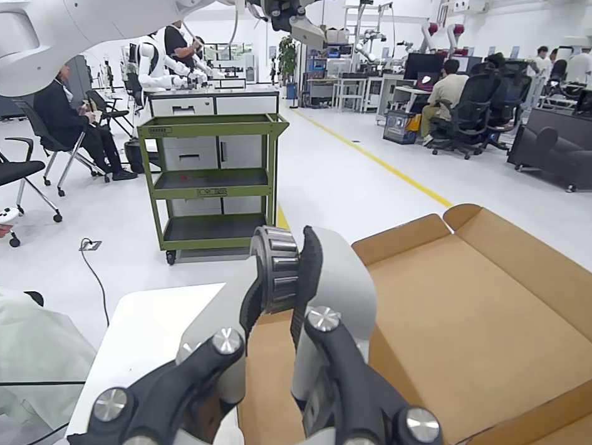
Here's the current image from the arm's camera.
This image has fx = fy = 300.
Q: Quick check: width of the green cart?
A: 0.63 m.
